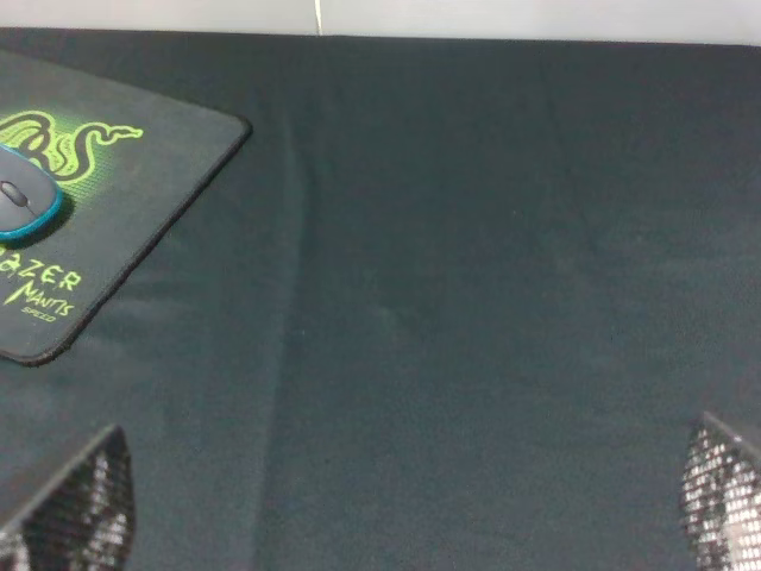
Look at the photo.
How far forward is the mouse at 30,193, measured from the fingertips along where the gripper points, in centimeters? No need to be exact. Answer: Roughly 37 cm.
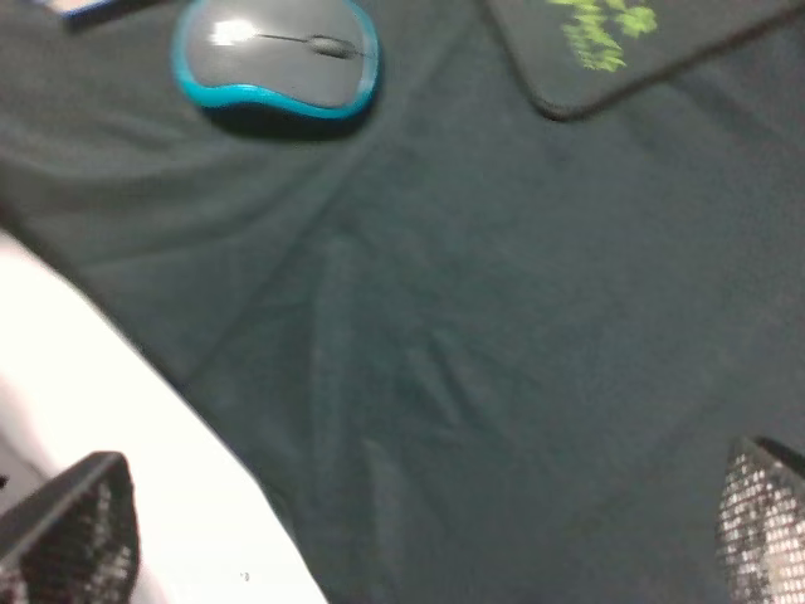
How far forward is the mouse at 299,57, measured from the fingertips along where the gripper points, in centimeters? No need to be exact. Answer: Roughly 28 cm.
